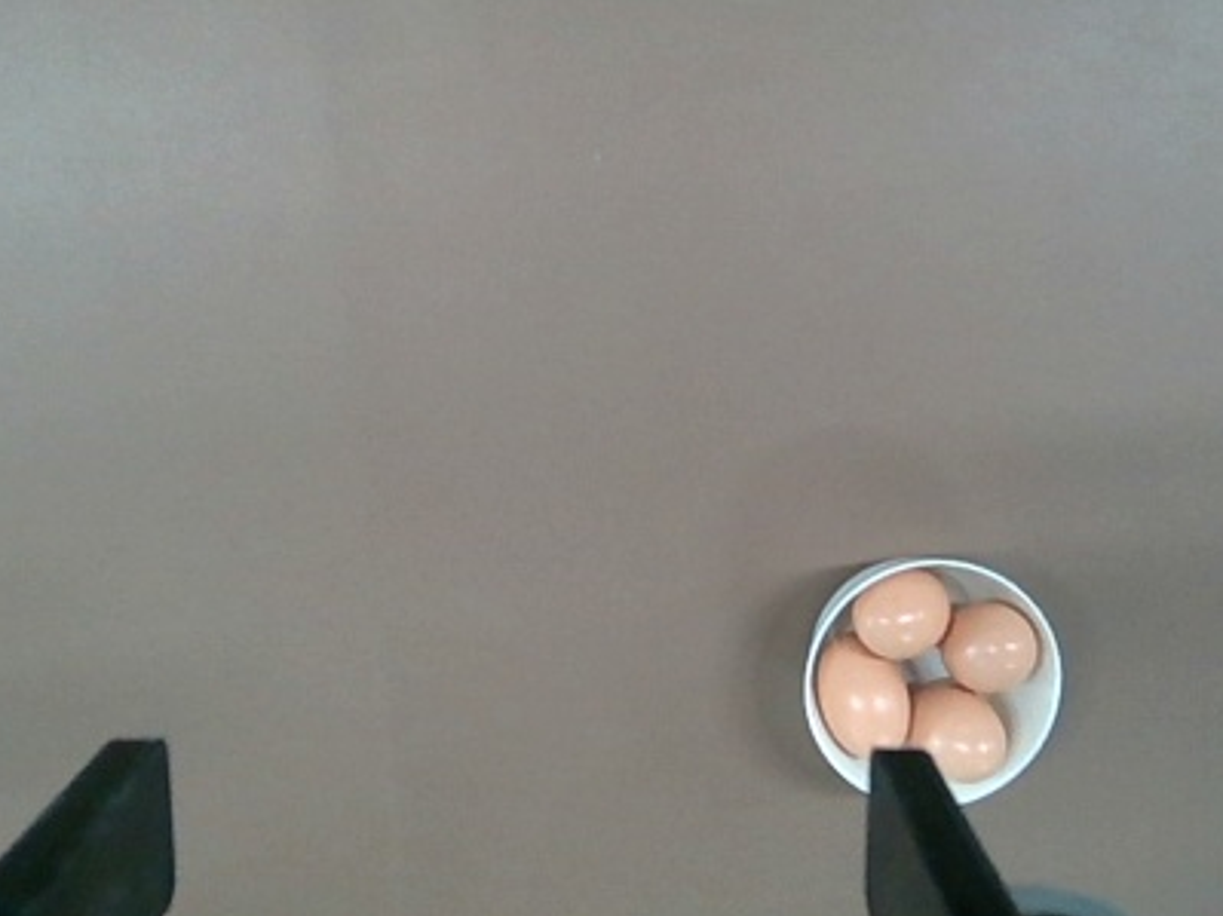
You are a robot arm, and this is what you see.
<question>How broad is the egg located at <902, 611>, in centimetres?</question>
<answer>~4.5 centimetres</answer>
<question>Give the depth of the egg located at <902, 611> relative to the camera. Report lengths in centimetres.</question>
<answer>~53.5 centimetres</answer>
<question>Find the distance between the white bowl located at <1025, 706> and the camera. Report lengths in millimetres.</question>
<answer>~546 millimetres</answer>
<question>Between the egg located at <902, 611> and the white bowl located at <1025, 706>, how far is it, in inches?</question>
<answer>~3.0 inches</answer>
